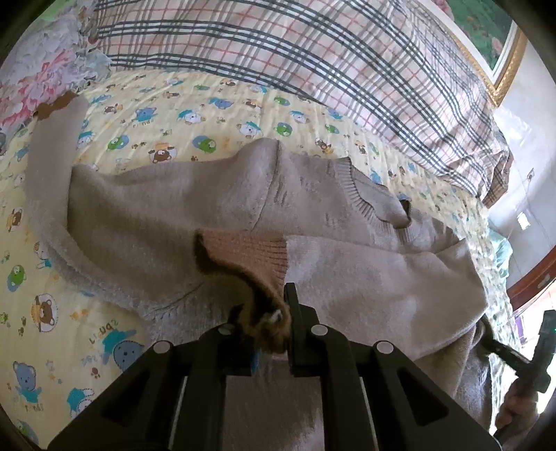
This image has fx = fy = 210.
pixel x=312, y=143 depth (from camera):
29.6 cm
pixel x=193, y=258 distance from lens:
14.5 cm
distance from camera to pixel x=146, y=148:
19.5 cm
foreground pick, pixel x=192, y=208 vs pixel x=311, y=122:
Pixel x=192, y=208
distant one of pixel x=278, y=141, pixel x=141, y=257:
Pixel x=278, y=141
